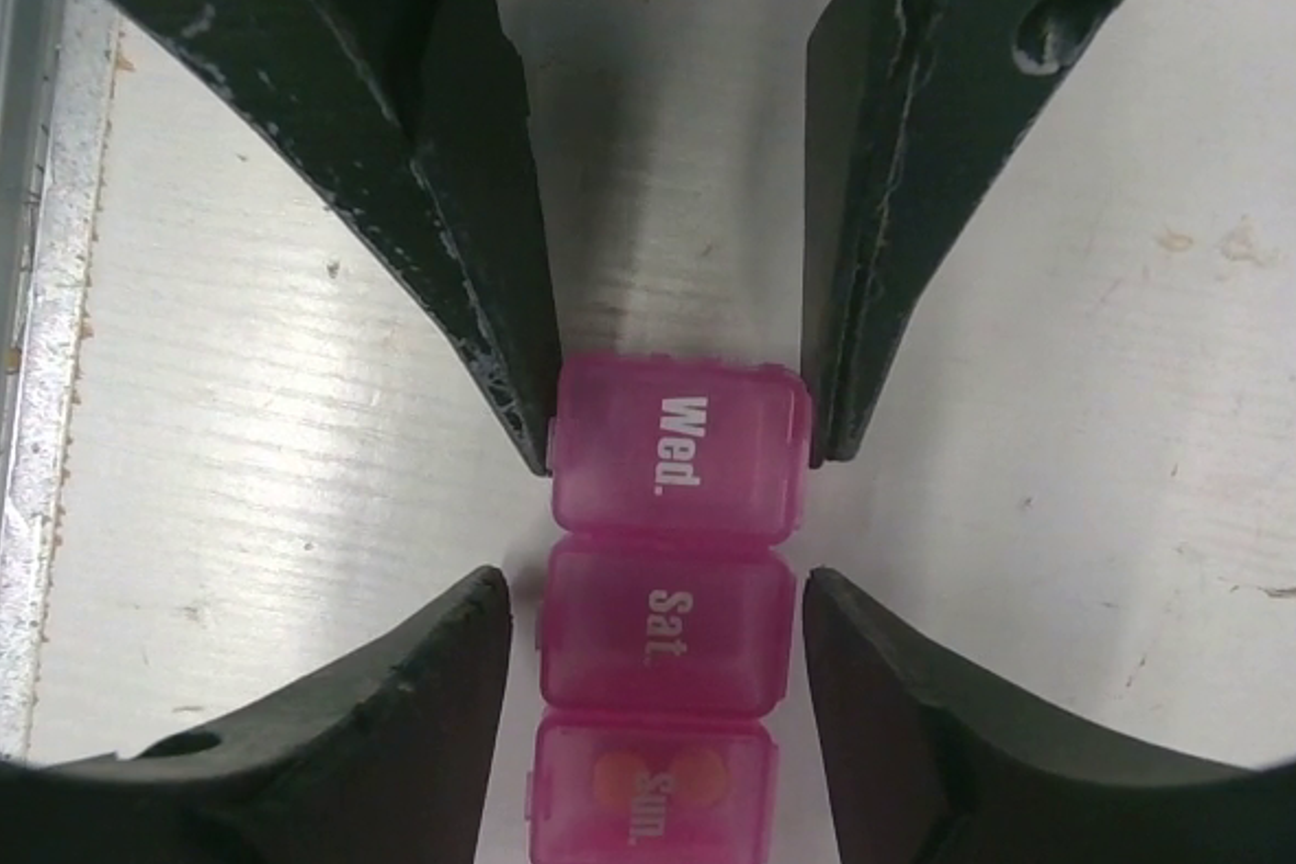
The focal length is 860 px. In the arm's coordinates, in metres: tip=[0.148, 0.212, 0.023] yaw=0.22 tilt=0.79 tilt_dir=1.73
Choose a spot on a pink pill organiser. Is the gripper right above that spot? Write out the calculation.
Pink pill organiser: pixel (650, 628)
Where the gripper would land: (657, 587)
Gap right in the picture ~ -0.002 m
Gap up in the picture ~ -0.003 m
Picture right, in the arm's axes = (cos(yaw), sin(yaw)) = (cos(0.22), sin(0.22)) = (0.976, 0.218)
Picture up, in the arm's axes = (-sin(yaw), cos(yaw)) = (-0.218, 0.976)
Move = gap right * picture right + gap up * picture up = -0.002 * (0.976, 0.218) + (-0.003) * (-0.218, 0.976) = (-0.001, -0.003) m
Goal = tip + move = (0.148, 0.212) + (-0.001, -0.003) = (0.147, 0.209) m
Distance to move = sqrt((-0.001)**2 + (-0.003)**2) = 0.003 m
Lined up (within 0.02 m)? 0.003 < 0.02, so yes
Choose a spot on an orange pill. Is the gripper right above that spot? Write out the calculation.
Orange pill: pixel (698, 770)
Where the gripper would land: (657, 587)
Gap right in the picture ~ 0.006 m
Gap up in the picture ~ -0.026 m
Picture right, in the arm's axes = (cos(yaw), sin(yaw)) = (cos(0.22), sin(0.22)) = (0.976, 0.218)
Picture up, in the arm's axes = (-sin(yaw), cos(yaw)) = (-0.218, 0.976)
Move = gap right * picture right + gap up * picture up = 0.006 * (0.976, 0.218) + (-0.026) * (-0.218, 0.976) = (0.012, -0.024) m
Goal = tip + move = (0.148, 0.212) + (0.012, -0.024) = (0.160, 0.188) m
Distance to move = sqrt(0.012**2 + (-0.024)**2) = 0.027 m
Lined up (within 0.02 m)? 0.027 >= 0.02, so no
